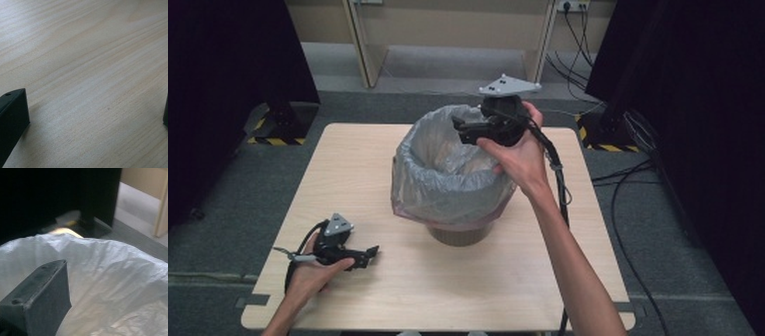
Q1. Is it the spot at pixel x=137, y=217 or the spot at pixel x=159, y=171 that's closer to the camera?
A1. The closer one is the spot at pixel x=159, y=171.

Q2. Give me the range from the camera to the spot at pixel x=18, y=311. Give it in feet.
A2. Around 0.2 ft.

Q3. What depth does the camera see the spot at pixel x=96, y=178 at in feet?
A3. Somewhere near 4.9 ft.

Q4. From the camera, how far is the spot at pixel x=133, y=231 in feet?
A4. Somewhere near 6.1 ft.

Q5. Give the depth of the spot at pixel x=151, y=226 relative to the camera. Give it in feet.
A5. Looks like 6.3 ft.

